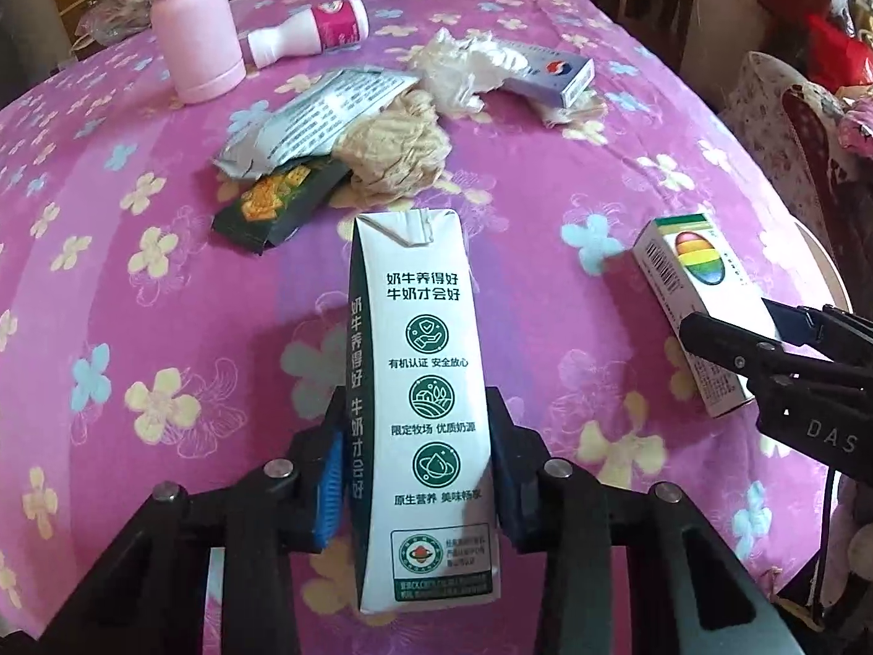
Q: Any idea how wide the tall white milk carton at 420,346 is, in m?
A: 0.036 metres.
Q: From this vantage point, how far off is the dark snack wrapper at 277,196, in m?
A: 0.179 metres.
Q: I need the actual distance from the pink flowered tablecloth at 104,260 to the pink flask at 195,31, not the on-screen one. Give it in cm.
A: 19.0 centimetres.
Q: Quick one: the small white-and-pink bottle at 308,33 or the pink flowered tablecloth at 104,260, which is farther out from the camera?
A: The small white-and-pink bottle.
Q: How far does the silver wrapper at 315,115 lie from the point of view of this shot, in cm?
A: 18.9 centimetres.
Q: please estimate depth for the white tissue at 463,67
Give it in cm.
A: 21.8 centimetres.
